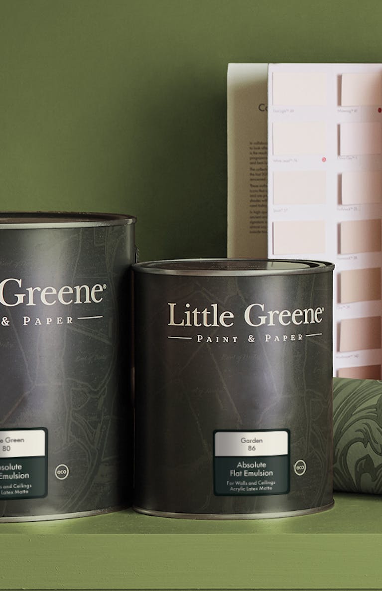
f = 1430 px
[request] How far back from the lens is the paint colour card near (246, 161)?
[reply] Close to 0.911 m.
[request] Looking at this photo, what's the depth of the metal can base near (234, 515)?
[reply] 0.754 m or so.
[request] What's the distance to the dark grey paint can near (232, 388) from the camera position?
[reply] Roughly 0.751 m.
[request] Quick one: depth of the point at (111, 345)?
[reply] Roughly 0.772 m from the viewpoint.
